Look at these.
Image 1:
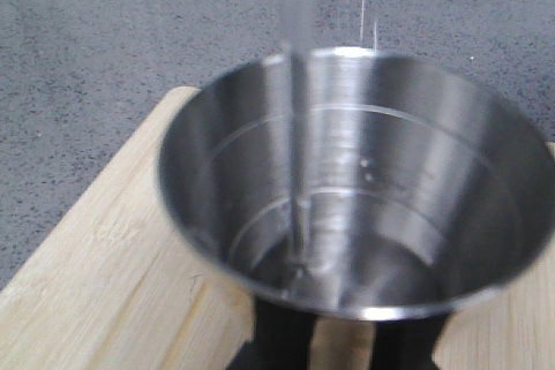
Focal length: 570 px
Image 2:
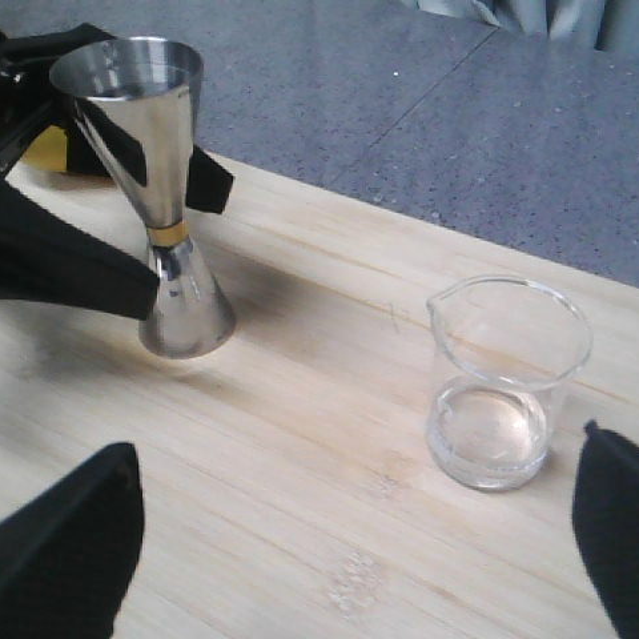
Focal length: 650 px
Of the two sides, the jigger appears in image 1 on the right.
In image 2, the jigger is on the left.
